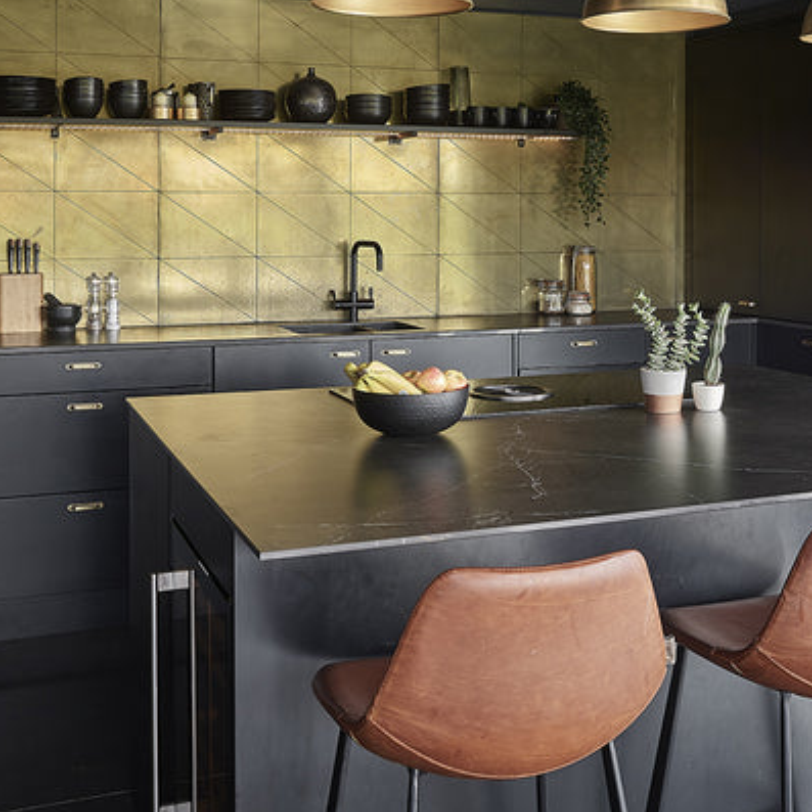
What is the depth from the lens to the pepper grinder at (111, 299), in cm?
510.9
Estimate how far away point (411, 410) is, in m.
2.793
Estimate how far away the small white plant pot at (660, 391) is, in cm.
317.4
